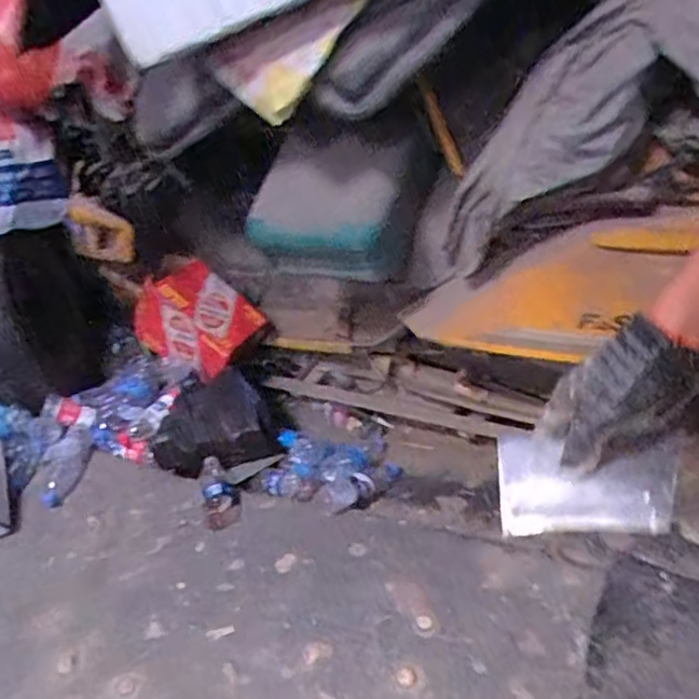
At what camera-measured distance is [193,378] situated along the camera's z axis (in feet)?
5.84

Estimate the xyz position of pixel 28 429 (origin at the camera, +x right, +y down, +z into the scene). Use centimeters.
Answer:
(-76.5, 19.1, 160.7)

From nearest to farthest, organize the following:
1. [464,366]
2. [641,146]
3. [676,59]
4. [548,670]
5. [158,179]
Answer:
[676,59] → [641,146] → [548,670] → [158,179] → [464,366]

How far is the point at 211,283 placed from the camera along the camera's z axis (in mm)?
1764

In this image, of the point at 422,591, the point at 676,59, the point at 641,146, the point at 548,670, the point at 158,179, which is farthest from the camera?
the point at 158,179

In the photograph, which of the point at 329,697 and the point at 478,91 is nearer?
the point at 478,91

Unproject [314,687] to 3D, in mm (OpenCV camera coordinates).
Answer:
(-63, 608, 1212)

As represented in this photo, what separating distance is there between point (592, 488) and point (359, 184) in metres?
0.87

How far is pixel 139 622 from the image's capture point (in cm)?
134.0

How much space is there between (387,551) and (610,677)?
1.564 ft

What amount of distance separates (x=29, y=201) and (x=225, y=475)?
2.524ft

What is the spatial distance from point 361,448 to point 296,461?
0.576 ft

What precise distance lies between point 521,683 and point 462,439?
645 millimetres

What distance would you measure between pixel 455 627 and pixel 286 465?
58.1cm

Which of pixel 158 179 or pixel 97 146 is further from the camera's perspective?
pixel 158 179

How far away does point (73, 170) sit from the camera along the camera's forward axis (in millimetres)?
1303

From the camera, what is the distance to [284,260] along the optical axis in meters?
1.47

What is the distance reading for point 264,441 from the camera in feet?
5.73

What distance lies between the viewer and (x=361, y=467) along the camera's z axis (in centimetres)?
161.9

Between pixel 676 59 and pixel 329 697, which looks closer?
pixel 676 59

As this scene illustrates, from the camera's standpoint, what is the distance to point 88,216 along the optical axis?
1447mm

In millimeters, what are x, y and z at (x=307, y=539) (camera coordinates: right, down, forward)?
(-90, 412, 1462)

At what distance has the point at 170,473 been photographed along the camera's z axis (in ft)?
5.40
